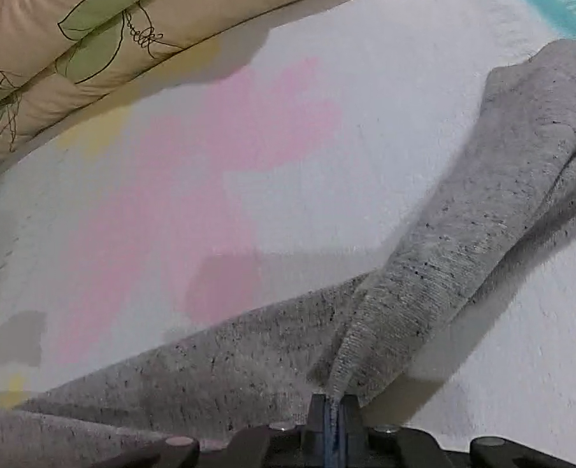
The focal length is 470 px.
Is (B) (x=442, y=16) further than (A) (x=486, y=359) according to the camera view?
Yes

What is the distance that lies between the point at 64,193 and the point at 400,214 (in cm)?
36.2

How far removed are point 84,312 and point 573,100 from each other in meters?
0.337

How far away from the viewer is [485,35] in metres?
0.345

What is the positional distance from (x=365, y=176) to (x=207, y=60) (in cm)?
32.4

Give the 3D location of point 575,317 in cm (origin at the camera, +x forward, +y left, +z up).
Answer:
(17.5, -12.2, -3.3)

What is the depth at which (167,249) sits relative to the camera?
1.024 ft

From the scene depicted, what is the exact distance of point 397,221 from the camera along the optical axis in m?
0.247

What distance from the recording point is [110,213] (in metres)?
0.382

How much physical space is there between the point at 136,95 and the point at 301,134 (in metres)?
0.304

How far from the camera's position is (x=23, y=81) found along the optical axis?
597mm

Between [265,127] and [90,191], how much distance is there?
0.185 metres

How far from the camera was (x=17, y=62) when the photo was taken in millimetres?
556

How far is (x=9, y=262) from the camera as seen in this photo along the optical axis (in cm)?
42.6

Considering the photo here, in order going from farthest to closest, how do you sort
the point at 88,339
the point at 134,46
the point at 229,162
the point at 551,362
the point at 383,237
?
1. the point at 134,46
2. the point at 229,162
3. the point at 88,339
4. the point at 383,237
5. the point at 551,362

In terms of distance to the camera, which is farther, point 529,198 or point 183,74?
point 183,74

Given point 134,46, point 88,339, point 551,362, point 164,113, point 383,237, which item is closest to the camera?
point 551,362

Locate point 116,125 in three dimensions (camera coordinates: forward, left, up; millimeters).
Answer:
(508, 194, 125)

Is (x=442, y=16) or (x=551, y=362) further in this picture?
(x=442, y=16)

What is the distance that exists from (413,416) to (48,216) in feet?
1.333

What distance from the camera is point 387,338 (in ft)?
0.520

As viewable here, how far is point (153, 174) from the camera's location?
391 millimetres

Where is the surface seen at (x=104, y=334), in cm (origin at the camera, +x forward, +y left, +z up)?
(28.4, 11.8, -6.1)
